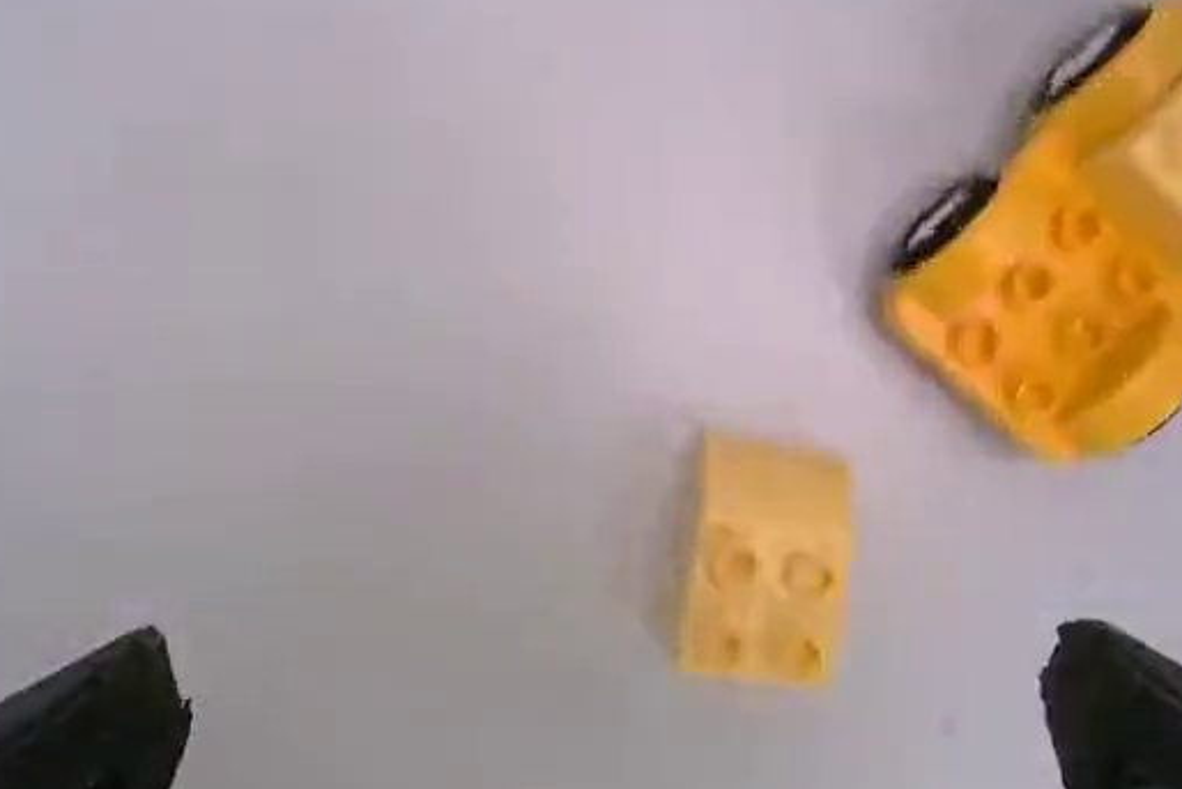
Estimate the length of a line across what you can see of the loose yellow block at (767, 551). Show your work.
True size ≈ 4.9 cm
Edge pixels: (751, 678), (782, 446)
Size in pixels = √((782 − 751)² + (678 − 446)²) = 234 px
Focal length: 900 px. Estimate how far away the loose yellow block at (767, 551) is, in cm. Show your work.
Depth = focal length × true size / size in pixels = 900 × 4.9 / 234 = 18.8 cm
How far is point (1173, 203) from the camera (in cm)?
16.7
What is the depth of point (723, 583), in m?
0.18
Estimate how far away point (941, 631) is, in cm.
20.5
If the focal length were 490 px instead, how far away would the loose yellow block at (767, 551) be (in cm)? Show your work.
Depth = focal length × true size / size in pixels = 490 × 4.9 / 234 = 10.3 cm
